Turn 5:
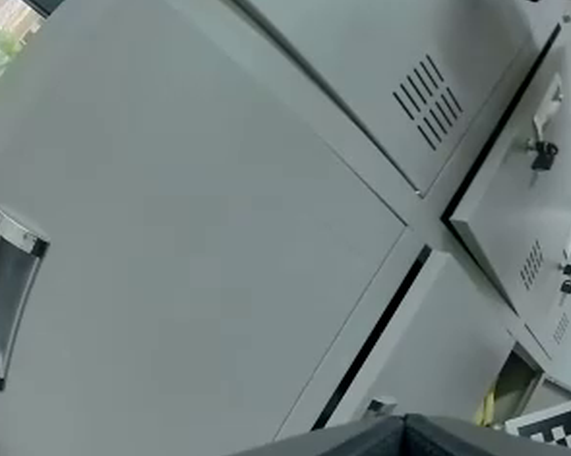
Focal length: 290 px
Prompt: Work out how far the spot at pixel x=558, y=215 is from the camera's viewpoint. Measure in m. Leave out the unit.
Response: 0.330

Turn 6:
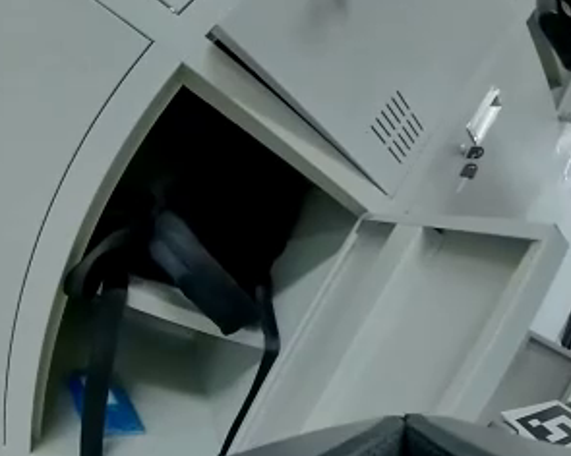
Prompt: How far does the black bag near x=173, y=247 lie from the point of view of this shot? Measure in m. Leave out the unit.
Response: 0.307

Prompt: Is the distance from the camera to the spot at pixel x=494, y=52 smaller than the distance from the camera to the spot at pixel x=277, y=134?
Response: No.

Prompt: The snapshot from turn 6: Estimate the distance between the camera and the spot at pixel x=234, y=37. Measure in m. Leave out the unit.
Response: 0.242

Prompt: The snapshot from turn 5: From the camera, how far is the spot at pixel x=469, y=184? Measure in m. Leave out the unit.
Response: 0.265

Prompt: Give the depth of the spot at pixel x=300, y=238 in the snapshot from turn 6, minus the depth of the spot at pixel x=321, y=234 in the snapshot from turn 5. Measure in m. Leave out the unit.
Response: 0.289

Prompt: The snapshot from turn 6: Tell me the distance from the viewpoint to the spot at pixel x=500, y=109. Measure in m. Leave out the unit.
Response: 0.394

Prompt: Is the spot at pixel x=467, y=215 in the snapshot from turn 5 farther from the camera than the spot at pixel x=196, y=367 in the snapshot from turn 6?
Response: No.

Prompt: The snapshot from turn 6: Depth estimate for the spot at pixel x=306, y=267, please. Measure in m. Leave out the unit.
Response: 0.451

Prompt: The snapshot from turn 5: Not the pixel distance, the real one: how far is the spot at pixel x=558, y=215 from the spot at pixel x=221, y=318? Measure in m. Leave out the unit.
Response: 0.492

